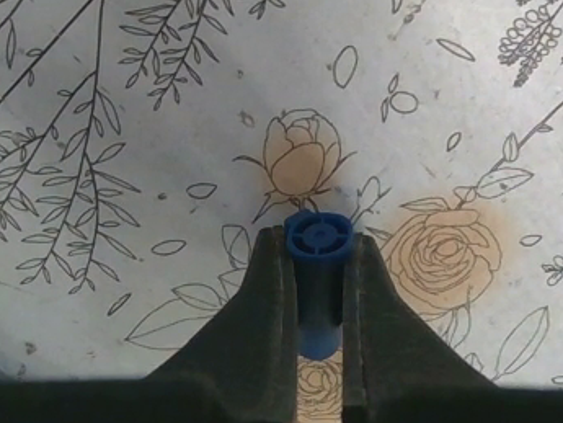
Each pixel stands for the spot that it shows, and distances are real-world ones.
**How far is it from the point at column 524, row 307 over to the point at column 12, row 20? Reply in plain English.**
A straight line from the point at column 524, row 307 to the point at column 12, row 20 would be 12.4 cm long.

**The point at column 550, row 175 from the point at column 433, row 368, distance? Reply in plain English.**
Going straight from the point at column 550, row 175 to the point at column 433, row 368 covers 8.0 cm.

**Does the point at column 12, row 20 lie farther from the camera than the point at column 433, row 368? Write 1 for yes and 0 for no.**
1

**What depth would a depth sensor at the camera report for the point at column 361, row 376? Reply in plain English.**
Along the camera's viewing axis, the point at column 361, row 376 is 7.7 cm out.

